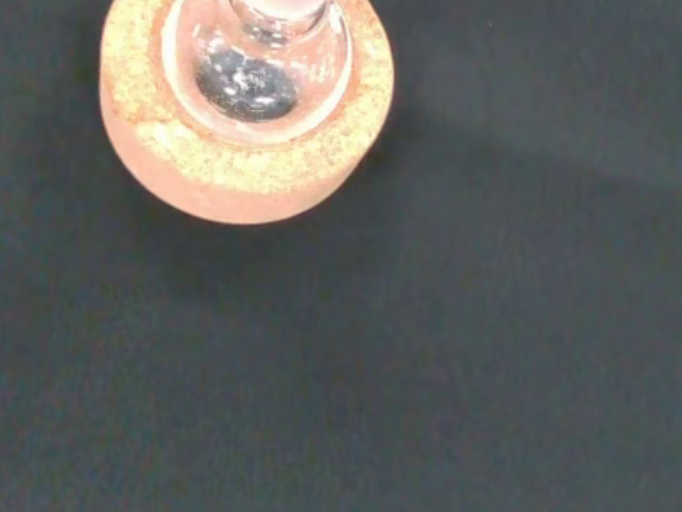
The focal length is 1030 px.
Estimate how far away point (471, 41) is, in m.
0.344
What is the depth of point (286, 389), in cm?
28.7
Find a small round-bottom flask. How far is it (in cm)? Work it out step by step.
Position in the image: (248, 63)
Edge pixels: (101, 106), (376, 19)
Apparent size = √((376 - 101)² + (106 - 19)²) = 288 px
Real size ≈ 7.9 cm
Depth = focal length · real size / apparent size = 1030 · 7.9 / 288 = 28.3 cm
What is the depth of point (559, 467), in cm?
30.8
